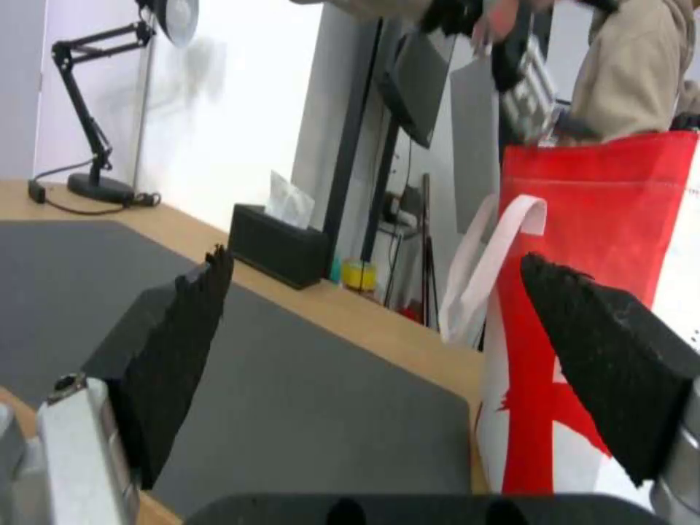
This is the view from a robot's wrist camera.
| the black tissue box at (x=276, y=243) → the surface at (x=341, y=453) length | 47.1 cm. |
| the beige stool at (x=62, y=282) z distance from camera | Not in view. |
| the surface at (x=117, y=113) ↔ the surface at (x=360, y=469) distance | 117.6 cm. |
| the surface at (x=162, y=97) distance to camera | 107.3 cm. |
